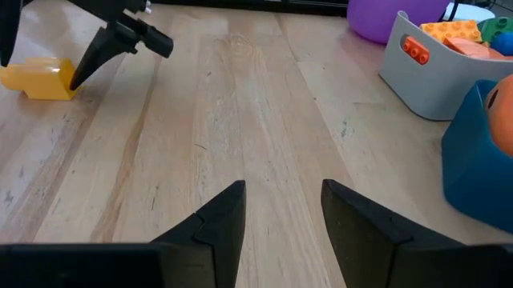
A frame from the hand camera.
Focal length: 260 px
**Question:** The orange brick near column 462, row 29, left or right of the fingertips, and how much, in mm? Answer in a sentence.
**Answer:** I need to move sideways to line up with the orange brick near column 462, row 29, and the move is 237 millimeters to the right.

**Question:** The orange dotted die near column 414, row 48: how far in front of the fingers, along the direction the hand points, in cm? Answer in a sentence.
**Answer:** The fingertips would draw level with the orange dotted die near column 414, row 48 after a forward move of 22.9 centimeters.

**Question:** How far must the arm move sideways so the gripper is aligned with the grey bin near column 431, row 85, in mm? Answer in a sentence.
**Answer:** The side-to-side move that centers the gripper on the grey bin near column 431, row 85 is 181 millimeters to the right.

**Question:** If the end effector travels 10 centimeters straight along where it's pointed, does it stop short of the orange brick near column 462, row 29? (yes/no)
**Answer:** yes

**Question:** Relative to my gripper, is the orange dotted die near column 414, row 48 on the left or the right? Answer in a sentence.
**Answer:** Horizontally, the orange dotted die near column 414, row 48 is offset from the gripper to the right.

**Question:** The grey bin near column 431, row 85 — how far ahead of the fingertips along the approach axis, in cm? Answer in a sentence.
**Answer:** Depth-wise, along the approach, the grey bin near column 431, row 85 lies in front of the fingers by 19.4 centimeters.

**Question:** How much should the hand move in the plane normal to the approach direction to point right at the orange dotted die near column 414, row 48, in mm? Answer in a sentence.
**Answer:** To line the gripper up with the orange dotted die near column 414, row 48 in its own frame, it should move 173 millimeters to the right and 56 millimeters up.

